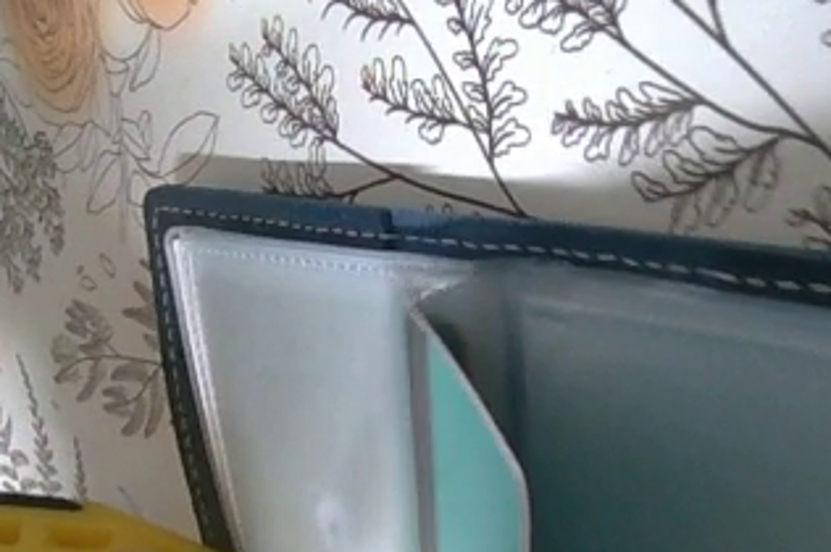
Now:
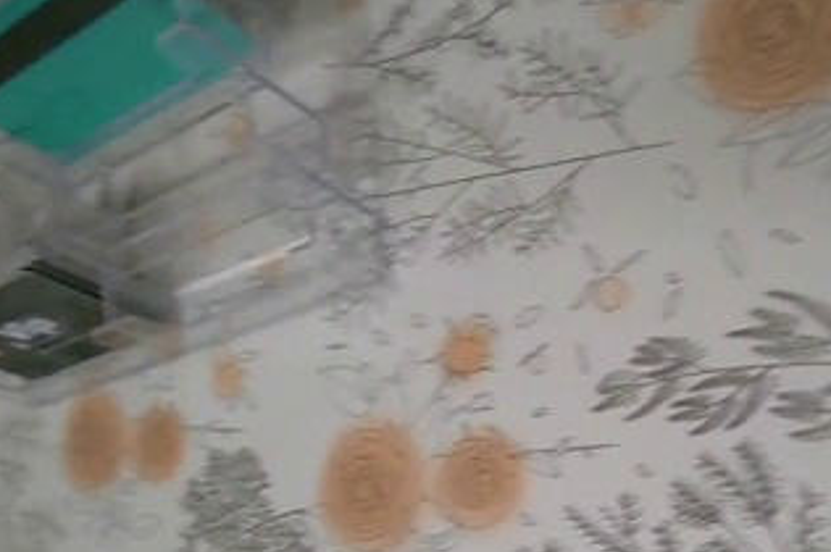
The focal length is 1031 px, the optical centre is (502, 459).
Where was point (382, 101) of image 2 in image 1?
out of view
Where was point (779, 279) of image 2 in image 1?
out of view
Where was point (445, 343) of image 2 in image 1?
out of view
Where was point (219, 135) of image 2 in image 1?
out of view
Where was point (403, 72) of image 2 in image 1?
out of view
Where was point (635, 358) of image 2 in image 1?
out of view
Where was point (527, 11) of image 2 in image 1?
out of view
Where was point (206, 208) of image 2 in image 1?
out of view
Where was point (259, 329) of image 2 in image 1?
out of view
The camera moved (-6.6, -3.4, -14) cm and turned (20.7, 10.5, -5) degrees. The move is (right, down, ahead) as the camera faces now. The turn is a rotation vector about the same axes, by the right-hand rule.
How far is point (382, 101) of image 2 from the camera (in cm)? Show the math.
Same point in image 1: out of view, so can't triangulate
Estimated depth ≈ 32.7 cm
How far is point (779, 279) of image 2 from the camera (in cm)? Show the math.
Same point in image 1: out of view, so can't triangulate
Estimated depth ≈ 24.8 cm
